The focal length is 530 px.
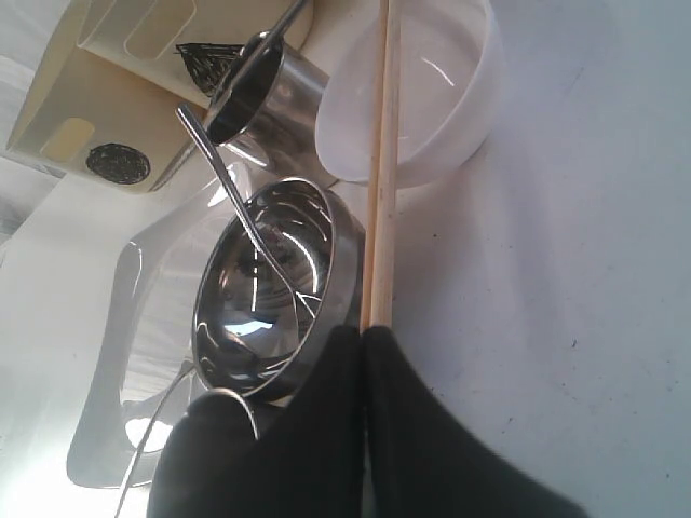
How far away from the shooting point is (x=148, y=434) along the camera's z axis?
0.437m

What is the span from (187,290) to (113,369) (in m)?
0.114

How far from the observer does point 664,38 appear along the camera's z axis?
10.46 inches

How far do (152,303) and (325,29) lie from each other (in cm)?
34.8

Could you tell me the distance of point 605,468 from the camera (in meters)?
0.203

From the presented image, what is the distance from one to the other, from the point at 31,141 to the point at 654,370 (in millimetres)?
706

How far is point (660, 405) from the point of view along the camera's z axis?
0.198 metres

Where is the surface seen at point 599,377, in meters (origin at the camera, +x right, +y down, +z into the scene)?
(0.104, 0.057, 0.219)

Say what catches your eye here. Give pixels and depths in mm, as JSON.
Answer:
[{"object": "chopsticks", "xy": [380, 162], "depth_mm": 236}]

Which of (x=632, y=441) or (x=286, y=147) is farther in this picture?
(x=286, y=147)

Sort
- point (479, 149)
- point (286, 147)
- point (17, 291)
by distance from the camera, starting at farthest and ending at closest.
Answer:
point (17, 291) > point (286, 147) > point (479, 149)

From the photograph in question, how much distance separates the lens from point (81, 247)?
32.98 inches

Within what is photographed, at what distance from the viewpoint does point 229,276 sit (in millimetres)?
378

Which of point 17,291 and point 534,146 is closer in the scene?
point 534,146

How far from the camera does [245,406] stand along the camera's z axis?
0.267m

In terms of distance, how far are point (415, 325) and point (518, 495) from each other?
245 mm

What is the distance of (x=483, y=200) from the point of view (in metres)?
0.306

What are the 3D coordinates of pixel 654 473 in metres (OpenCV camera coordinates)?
(0.111, 0.084, 0.191)
